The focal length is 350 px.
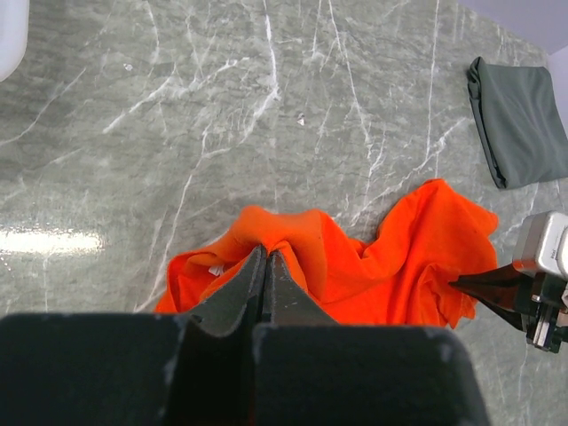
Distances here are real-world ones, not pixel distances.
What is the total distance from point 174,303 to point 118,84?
0.193 meters

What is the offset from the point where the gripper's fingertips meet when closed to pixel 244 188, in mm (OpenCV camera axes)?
(-31, -43, 185)

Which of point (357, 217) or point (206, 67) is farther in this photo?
point (357, 217)

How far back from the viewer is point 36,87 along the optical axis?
26.9cm

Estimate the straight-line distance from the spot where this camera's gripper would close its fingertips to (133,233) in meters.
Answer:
0.175

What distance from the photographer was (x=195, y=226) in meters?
0.306

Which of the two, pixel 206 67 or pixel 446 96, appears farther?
pixel 446 96

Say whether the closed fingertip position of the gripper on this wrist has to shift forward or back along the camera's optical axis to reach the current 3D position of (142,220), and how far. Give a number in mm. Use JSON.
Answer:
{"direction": "forward", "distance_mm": 137}

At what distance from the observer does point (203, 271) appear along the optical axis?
271mm

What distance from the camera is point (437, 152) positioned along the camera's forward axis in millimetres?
482

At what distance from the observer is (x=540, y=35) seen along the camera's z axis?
677mm

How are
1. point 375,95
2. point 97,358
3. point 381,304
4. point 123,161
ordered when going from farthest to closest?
1. point 375,95
2. point 381,304
3. point 123,161
4. point 97,358

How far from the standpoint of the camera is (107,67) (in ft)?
0.974

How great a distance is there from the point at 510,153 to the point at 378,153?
0.260 meters

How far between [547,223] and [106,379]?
0.860ft

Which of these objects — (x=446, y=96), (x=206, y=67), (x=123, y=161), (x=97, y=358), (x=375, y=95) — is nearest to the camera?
(x=97, y=358)

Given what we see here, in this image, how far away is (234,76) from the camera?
1.162 feet

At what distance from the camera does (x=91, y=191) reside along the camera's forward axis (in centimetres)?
27.3

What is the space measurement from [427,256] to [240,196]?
0.739 ft

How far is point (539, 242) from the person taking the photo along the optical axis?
21.8cm

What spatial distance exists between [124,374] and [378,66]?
0.499m

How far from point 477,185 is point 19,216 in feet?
1.794

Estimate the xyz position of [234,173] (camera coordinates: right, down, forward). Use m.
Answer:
(-0.046, -0.040, 0.333)

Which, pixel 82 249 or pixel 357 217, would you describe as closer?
pixel 82 249

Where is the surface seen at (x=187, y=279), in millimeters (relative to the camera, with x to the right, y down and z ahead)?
(-75, 51, 275)

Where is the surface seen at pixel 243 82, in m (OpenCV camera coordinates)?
(-0.040, -0.136, 0.357)

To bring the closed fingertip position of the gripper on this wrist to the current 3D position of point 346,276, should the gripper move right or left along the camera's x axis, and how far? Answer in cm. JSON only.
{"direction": "right", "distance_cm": 6.6}
